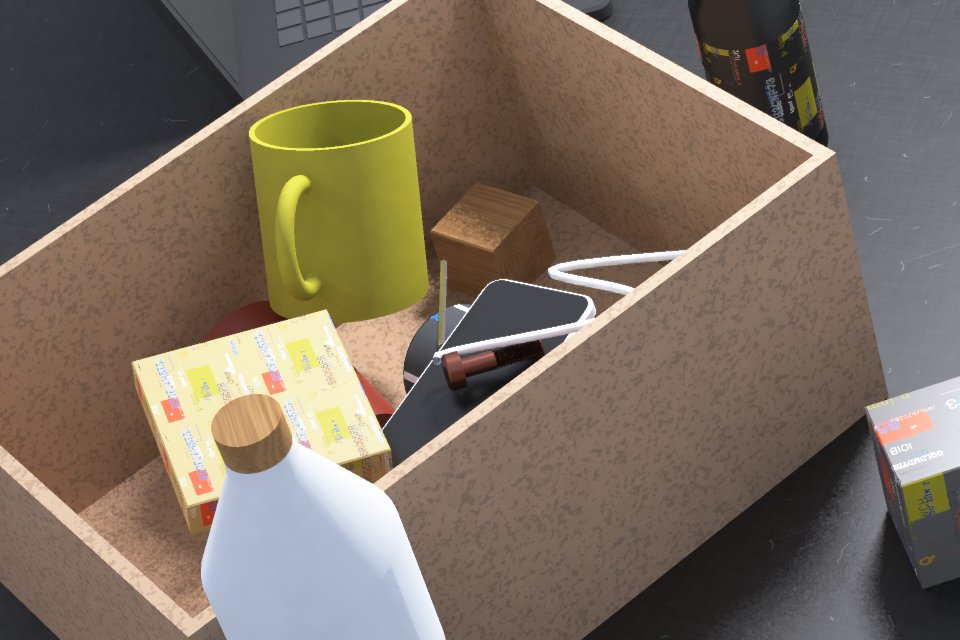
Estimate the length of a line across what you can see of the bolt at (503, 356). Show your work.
True size ≈ 5.2 cm
Opposite edges: (444, 373), (542, 346)
Size in the image = sqrt((542 - 444)^2 + (373 - 346)^2) = 102 px
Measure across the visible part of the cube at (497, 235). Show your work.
True size ≈ 6.4 cm
Opposite edges: (437, 254), (544, 221)
Size in the image = sqrt((544 - 437)^2 + (254 - 221)^2) = 112 px
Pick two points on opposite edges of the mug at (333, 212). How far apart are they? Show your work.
True size ≈ 8.5 cm
Opposite edges: (260, 221), (419, 202)
Size in the image = sqrt((419 - 260)^2 + (221 - 202)^2) = 160 px
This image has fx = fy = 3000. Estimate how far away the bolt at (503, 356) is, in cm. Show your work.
Depth = focal length * true size / size in the image = 3000 * 5.2 / 102 = 152.9 cm
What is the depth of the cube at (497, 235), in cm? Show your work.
Depth = focal length * true size / size in the image = 3000 * 6.4 / 112 = 171.4 cm
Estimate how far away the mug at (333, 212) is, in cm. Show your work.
Depth = focal length * true size / size in the image = 3000 * 8.5 / 160 = 159.4 cm
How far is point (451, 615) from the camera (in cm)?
143.8
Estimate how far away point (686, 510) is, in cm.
151.5
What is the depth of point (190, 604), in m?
1.59
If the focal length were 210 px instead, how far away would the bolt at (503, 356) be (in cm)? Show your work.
Depth = focal length * true size / size in the image = 210 * 5.2 / 102 = 10.7 cm
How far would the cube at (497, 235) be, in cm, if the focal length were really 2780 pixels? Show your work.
Depth = focal length * true size / size in the image = 2780 * 6.4 / 112 = 158.9 cm
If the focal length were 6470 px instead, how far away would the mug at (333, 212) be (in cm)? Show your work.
Depth = focal length * true size / size in the image = 6470 * 8.5 / 160 = 343.7 cm
